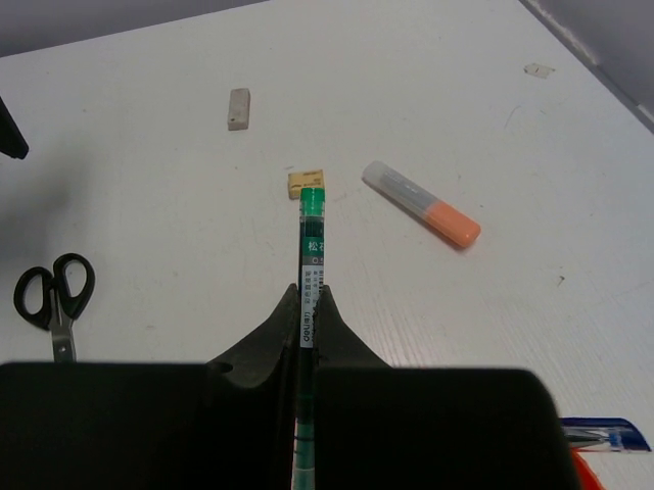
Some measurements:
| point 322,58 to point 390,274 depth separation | 6.2 inches |
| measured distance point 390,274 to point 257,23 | 16.3 inches |
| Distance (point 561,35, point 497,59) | 4.2 inches |
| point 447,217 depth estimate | 13.1 inches |
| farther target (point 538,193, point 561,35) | point 561,35 |
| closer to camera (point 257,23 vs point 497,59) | point 497,59 |
